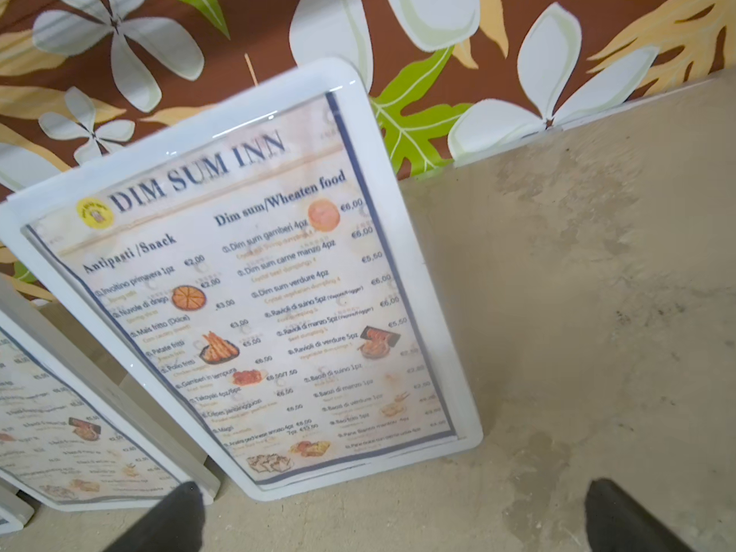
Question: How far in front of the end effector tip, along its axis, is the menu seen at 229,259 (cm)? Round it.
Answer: 10

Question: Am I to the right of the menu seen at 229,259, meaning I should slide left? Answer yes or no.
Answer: Yes.

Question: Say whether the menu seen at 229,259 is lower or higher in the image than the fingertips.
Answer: Higher.

